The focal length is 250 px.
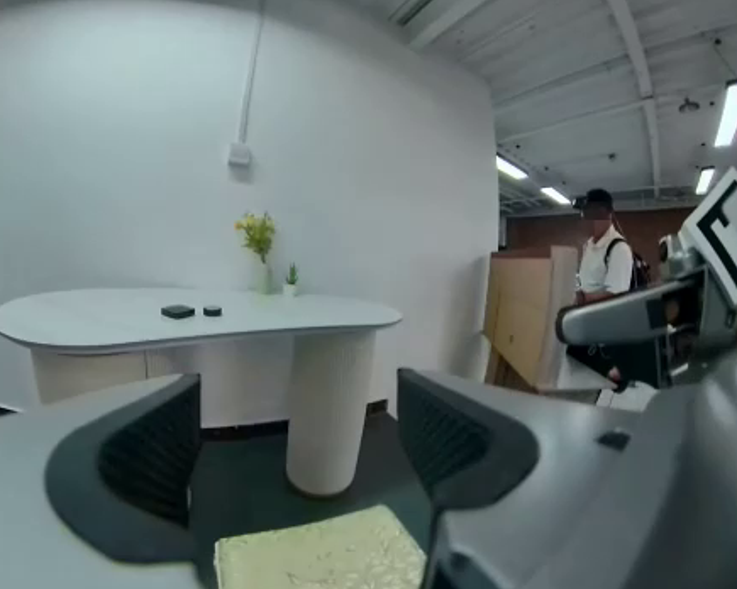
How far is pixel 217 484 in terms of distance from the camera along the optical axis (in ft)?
2.40

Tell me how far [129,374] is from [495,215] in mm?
2001

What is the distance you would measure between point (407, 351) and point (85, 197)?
1585mm

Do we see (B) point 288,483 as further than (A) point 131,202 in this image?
Yes

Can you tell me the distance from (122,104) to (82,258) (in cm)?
59.0

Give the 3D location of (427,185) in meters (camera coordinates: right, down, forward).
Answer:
(0.332, -0.565, 1.295)

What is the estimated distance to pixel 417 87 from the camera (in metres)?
1.18

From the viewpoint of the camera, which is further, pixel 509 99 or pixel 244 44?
pixel 509 99

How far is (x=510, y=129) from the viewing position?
89.27 inches

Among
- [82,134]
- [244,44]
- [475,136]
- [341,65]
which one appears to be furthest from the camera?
[475,136]

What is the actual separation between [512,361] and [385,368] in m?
0.62

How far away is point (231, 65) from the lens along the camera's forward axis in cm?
65.7

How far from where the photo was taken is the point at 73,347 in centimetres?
22.7

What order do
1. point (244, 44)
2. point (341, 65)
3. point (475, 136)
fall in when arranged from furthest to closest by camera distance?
point (475, 136) > point (341, 65) > point (244, 44)

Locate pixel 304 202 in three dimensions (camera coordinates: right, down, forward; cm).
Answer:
(-24.7, -36.7, 94.4)

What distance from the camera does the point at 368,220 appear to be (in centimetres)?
112.4

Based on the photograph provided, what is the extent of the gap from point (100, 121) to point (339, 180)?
3.217ft

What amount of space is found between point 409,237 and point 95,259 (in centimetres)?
134.1

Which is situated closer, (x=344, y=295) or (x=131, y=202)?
(x=131, y=202)

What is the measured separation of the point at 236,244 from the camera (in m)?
0.83

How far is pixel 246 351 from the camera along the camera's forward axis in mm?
924

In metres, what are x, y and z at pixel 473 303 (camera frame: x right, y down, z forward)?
(0.673, 0.068, 1.665)

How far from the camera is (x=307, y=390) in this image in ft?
2.51
